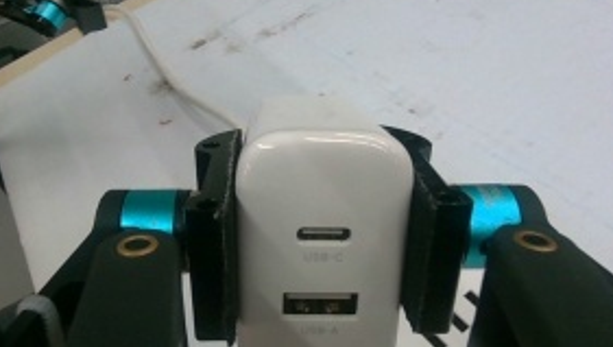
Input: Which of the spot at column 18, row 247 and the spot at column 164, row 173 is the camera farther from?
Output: the spot at column 18, row 247
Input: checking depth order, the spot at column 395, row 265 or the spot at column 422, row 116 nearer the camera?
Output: the spot at column 395, row 265
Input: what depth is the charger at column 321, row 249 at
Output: 0.09m
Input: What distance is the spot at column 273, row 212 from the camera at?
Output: 0.09m
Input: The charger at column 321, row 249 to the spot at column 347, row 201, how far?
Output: 0.01m
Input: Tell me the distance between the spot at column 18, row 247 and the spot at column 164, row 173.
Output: 1.20m
